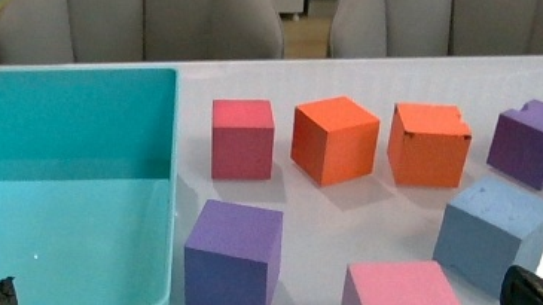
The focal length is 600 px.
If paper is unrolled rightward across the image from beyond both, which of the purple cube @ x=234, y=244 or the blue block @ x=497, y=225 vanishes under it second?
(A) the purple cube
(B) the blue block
(B) the blue block
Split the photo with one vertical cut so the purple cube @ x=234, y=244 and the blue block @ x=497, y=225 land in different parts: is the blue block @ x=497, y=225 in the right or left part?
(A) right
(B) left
(A) right
